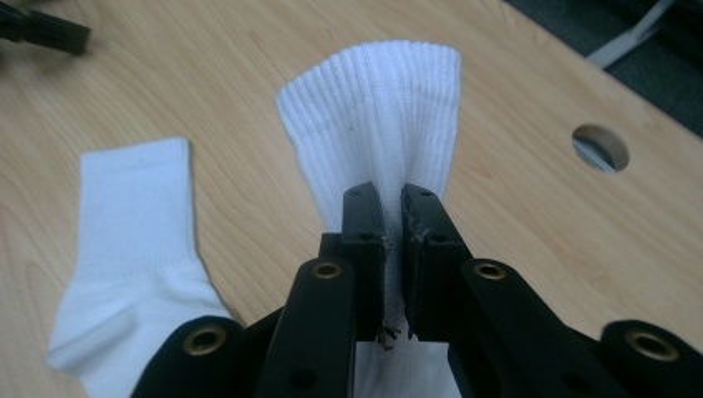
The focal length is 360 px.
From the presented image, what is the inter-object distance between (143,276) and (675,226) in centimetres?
38.6

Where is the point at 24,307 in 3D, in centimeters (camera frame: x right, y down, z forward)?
(-19.2, 6.3, 21.0)

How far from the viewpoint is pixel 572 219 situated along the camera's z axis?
0.891 ft

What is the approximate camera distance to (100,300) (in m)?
0.213

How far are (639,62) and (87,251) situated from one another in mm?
1614

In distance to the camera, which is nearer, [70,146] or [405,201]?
[405,201]

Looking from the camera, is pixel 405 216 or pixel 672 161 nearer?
pixel 405 216

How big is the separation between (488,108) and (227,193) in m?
0.228

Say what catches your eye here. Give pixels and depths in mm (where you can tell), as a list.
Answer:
- white ribbed sock [377,115]
- wooden table [513,224]: 265 mm

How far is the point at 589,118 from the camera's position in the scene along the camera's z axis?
0.319 metres

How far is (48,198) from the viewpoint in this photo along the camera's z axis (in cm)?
24.1

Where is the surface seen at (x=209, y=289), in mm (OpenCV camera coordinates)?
(-87, 55, 221)

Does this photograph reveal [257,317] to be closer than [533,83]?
Yes

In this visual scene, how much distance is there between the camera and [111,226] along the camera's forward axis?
0.234m

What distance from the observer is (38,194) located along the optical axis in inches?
9.52

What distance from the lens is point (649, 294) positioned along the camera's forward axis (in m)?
0.250

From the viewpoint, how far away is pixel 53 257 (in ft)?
0.735

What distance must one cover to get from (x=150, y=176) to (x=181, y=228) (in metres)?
0.048
